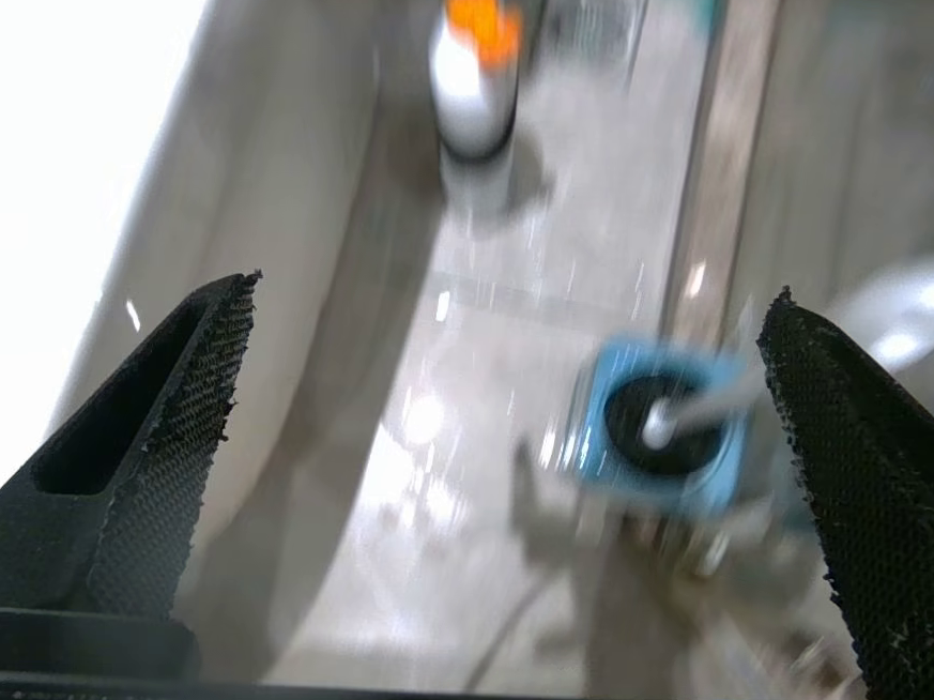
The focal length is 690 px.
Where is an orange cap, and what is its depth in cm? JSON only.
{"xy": [488, 24], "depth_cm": 38.8}
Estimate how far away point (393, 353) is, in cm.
63.3
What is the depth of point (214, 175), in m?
0.294
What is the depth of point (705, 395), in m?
0.440
